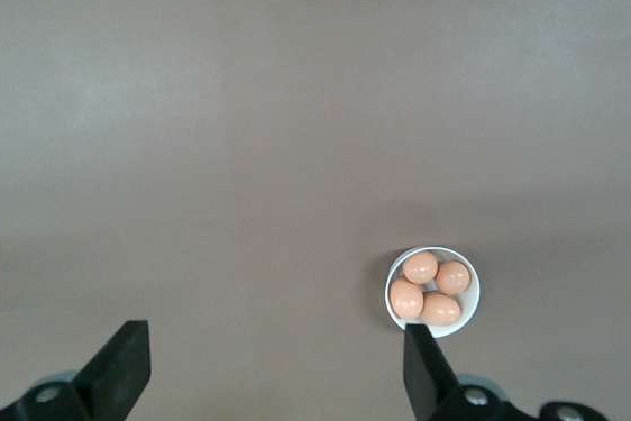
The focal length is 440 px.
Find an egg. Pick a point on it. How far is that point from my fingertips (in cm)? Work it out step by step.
Where the fingertips would meet: pixel (280, 332), depth ≈ 16.4 cm
Egg: pixel (404, 295), depth ≈ 53.4 cm
Forward = object depth − fingertip depth = 53.4 − 16.4 = 37.0 cm
Right of the fingertips ≈ 12.8 cm
Down from the fingertips ≈ 8.9 cm
Distance = √(forward² + right² + down²) = √(37.0² + 12.8² + 8.9²) = 40.2 cm
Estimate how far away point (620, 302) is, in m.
0.58
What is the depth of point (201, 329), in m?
0.59
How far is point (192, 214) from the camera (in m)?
0.57
